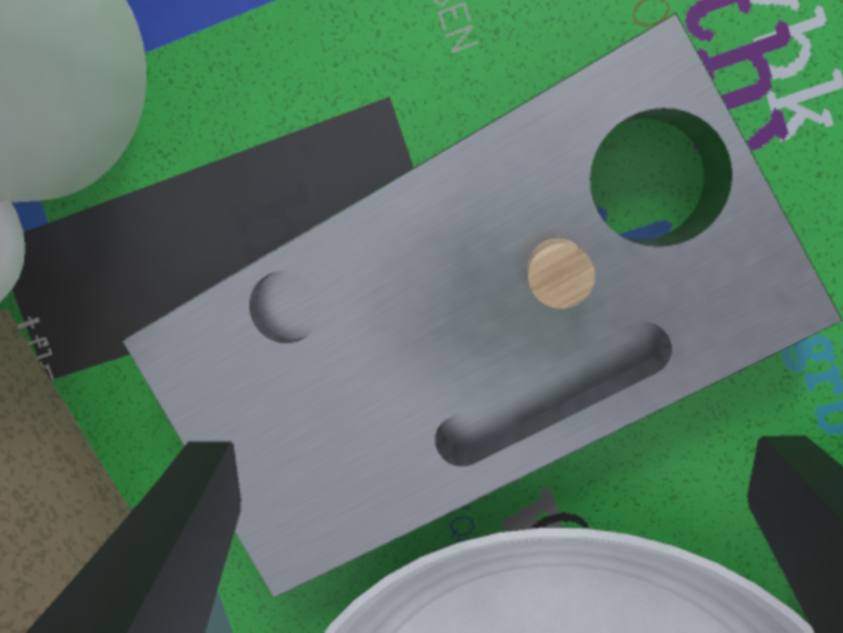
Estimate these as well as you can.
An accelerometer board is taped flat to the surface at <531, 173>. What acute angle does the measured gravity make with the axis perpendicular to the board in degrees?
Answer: 0°
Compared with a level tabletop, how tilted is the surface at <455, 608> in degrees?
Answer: 0°
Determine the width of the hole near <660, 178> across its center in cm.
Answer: 3.8 cm
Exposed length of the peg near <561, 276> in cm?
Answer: 1.8 cm
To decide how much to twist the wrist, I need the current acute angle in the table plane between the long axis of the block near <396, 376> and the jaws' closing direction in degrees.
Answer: 29°
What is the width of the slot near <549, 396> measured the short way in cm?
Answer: 1.6 cm
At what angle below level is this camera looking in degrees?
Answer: 77°
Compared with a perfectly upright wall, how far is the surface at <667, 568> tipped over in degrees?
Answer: 50°
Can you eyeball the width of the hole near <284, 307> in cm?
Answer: 2.2 cm
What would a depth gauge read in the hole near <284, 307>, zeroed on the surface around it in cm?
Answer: 0.7 cm
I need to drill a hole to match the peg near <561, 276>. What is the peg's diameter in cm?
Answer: 1.7 cm
